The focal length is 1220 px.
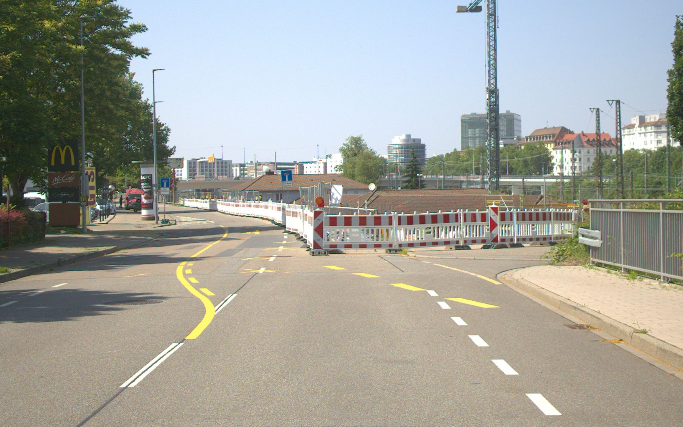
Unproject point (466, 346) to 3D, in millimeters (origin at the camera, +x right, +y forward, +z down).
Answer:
(1304, 12533, 1406)

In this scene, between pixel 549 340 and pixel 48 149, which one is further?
pixel 48 149

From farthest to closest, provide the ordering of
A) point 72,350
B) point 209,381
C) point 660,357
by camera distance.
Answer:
point 72,350
point 660,357
point 209,381

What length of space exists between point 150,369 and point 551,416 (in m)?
3.96

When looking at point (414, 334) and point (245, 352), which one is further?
point (414, 334)

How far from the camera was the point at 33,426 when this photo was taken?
8.30 m

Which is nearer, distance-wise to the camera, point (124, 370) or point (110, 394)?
point (110, 394)

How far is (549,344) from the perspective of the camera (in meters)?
12.7

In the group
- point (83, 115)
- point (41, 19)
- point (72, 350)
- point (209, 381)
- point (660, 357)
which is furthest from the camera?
point (83, 115)

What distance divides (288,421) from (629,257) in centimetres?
1474

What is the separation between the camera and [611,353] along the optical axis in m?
11.9

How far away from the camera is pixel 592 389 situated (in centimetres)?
973

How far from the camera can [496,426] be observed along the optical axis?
813 cm

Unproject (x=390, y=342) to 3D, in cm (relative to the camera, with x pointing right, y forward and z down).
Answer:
(54, 1302, 141)

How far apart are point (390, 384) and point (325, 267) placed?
53.9ft

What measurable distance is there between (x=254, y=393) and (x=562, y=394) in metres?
2.40

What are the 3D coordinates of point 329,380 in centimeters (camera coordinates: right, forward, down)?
(-8, 1030, 143)

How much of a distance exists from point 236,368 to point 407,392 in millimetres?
1985

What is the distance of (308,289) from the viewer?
2005 cm

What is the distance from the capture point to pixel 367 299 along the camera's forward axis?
59.5 ft

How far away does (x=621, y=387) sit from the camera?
9815mm

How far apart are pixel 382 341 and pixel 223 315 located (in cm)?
353

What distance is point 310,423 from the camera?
8282 millimetres
